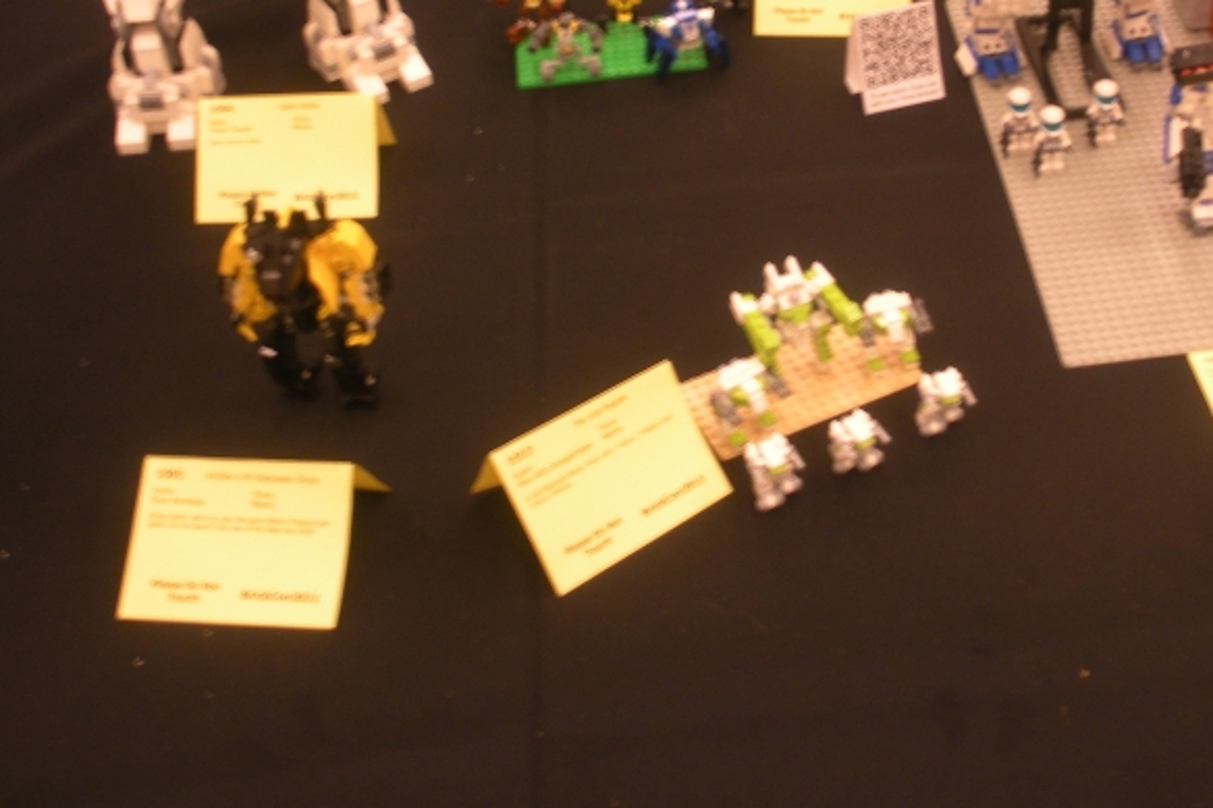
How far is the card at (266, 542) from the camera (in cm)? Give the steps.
Edge pixels: (139, 479), (384, 489)
True size ≈ 12.4 cm
Size in the image = √((384 - 139)² + (489 - 479)²) = 245 px
Focal length ≈ 1970 px
Distance = focal length · true size / size in the image = 1970 · 12.4 / 245 = 99.7 cm
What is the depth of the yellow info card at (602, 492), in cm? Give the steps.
Edge pixels: (476, 489), (674, 369)
True size ≈ 12.1 cm
Size in the image = √((674 - 476)² + (489 - 369)²) = 232 px
Distance = focal length · true size / size in the image = 1970 · 12.1 / 232 = 102.7 cm
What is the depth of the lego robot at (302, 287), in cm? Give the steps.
Edge pixels: (315, 200), (315, 394)
True size ≈ 10.7 cm
Size in the image = 394 - 200 = 194 px
Distance = focal length · true size / size in the image = 1970 · 10.7 / 194 = 108.7 cm
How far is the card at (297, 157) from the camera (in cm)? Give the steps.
Edge pixels: (196, 157), (377, 157)
True size ≈ 11.4 cm
Size in the image = 377 - 196 = 181 px
Distance = focal length · true size / size in the image = 1970 · 11.4 / 181 = 124.1 cm
